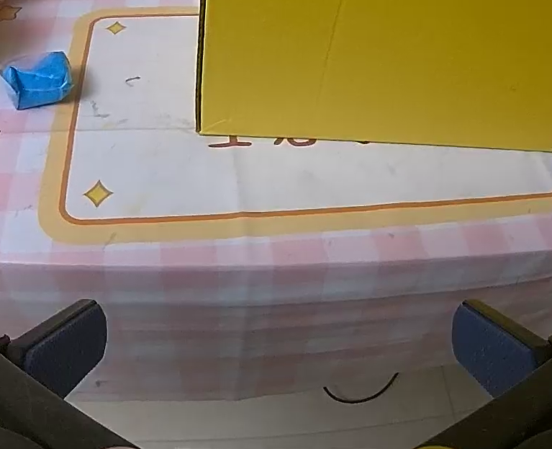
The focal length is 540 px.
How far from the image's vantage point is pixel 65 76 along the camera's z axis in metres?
0.30

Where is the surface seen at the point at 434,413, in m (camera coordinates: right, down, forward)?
(0.308, 0.374, 0.981)

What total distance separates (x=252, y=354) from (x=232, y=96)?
0.15 m

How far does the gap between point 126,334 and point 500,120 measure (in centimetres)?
25.7

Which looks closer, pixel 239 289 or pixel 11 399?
pixel 11 399

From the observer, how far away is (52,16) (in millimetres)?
370

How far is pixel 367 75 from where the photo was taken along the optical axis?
0.923 ft

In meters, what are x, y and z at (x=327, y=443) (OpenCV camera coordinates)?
(0.091, 0.398, 0.917)

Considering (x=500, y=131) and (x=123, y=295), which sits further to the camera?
(x=500, y=131)

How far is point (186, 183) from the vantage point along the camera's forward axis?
0.29 metres

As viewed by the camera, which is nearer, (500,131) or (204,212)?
(204,212)

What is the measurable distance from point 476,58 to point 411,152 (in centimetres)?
7.3

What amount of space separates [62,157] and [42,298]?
0.08 metres

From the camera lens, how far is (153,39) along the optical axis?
0.36m

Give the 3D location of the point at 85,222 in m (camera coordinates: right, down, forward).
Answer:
(-0.097, 0.000, 0.262)

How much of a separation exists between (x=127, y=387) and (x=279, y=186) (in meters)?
0.16

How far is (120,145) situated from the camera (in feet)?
0.97

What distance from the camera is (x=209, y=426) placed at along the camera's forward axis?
90.6 centimetres

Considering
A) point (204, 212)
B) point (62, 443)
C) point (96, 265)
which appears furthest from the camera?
point (204, 212)

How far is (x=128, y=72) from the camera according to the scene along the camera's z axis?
33.8 cm

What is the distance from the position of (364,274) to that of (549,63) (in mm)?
166

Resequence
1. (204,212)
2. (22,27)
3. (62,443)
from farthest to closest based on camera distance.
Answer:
(22,27) → (204,212) → (62,443)

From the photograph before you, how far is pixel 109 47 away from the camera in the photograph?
35.2cm
